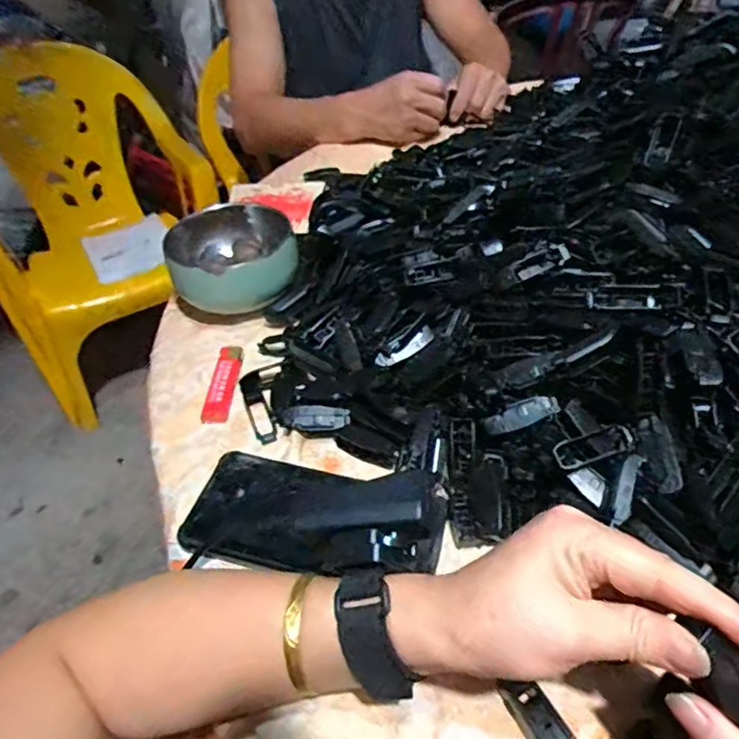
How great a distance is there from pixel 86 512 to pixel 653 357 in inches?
52.00

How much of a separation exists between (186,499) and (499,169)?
0.362m

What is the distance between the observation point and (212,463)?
41.9 cm

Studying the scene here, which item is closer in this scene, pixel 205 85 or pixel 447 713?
pixel 447 713

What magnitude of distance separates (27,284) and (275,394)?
119.1 centimetres

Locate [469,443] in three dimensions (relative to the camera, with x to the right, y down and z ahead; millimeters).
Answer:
(67, 49, 384)

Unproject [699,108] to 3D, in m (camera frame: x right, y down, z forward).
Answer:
(0.257, -0.203, 0.446)

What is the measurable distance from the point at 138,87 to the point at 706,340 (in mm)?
1730

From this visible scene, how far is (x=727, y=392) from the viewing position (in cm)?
33.5

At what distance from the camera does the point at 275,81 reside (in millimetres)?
999

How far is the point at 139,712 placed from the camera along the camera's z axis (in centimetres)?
27.4

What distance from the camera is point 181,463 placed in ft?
1.391

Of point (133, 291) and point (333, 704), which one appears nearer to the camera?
point (333, 704)

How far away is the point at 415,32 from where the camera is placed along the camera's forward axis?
1.119m

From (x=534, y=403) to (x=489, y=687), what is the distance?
6.64 inches

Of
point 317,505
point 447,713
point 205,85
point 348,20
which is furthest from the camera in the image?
point 205,85

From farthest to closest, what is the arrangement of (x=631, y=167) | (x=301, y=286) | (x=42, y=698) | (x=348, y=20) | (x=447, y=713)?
1. (x=348, y=20)
2. (x=301, y=286)
3. (x=631, y=167)
4. (x=447, y=713)
5. (x=42, y=698)

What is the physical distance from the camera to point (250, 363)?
1.619 ft

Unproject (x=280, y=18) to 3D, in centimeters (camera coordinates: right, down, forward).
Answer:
(-15.1, -59.5, 97.1)

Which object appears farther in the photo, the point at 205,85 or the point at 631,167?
the point at 205,85

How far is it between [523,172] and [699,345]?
0.205 meters

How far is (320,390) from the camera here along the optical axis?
435 millimetres

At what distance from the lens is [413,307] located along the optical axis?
45.2cm
